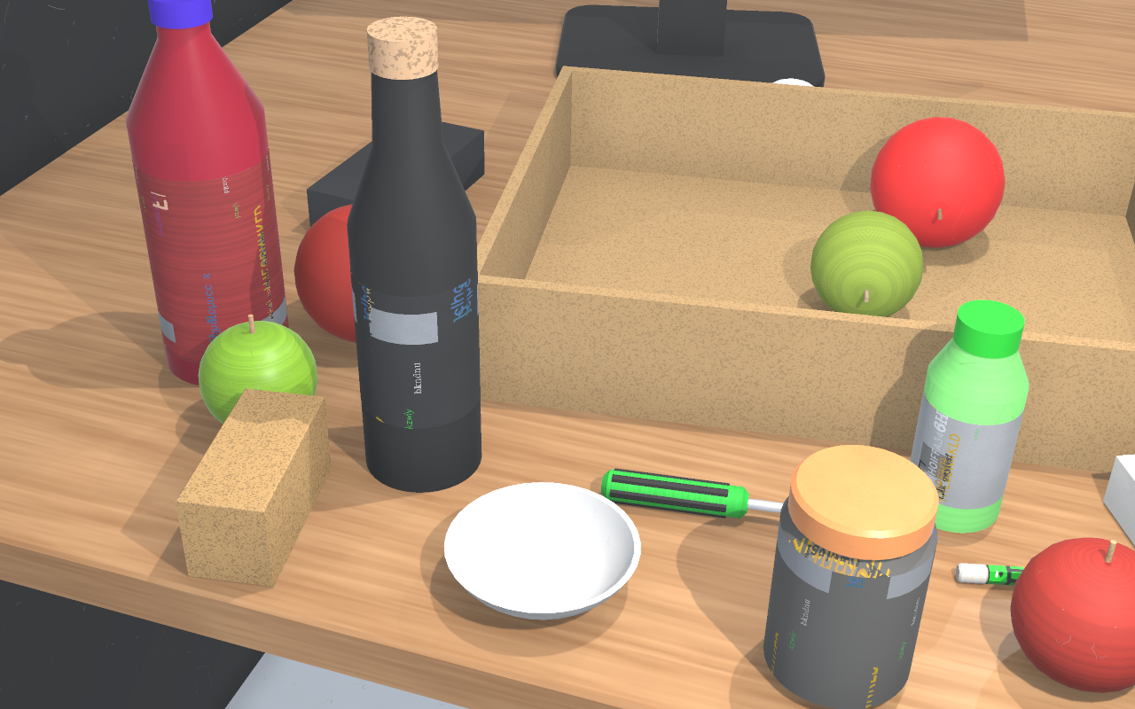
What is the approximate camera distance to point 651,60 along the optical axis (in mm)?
1162

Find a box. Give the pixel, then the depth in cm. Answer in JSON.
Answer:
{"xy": [254, 487], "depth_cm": 63.4}

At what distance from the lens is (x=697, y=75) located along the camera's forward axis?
3.729 feet

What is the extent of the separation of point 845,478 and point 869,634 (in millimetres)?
63

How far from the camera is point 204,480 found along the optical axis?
0.64 metres

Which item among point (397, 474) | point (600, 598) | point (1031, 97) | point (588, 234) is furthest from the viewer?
point (1031, 97)

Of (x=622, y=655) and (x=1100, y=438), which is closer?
(x=622, y=655)

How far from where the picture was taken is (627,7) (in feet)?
4.16

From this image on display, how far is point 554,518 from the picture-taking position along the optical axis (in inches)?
26.61

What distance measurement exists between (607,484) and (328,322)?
19.9 centimetres

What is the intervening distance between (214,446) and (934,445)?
340mm

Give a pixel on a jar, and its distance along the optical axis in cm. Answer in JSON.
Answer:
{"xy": [850, 576], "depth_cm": 54.3}

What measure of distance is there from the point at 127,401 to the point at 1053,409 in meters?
0.49

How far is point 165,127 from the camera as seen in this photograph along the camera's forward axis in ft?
2.29

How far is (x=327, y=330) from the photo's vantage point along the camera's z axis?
0.80m

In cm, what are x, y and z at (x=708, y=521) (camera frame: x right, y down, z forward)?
(6.9, 8.2, 69.0)

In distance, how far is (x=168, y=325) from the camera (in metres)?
0.77

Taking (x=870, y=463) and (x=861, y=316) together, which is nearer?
(x=870, y=463)

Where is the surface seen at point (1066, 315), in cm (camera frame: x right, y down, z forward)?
(30.2, -2.3, 85.0)
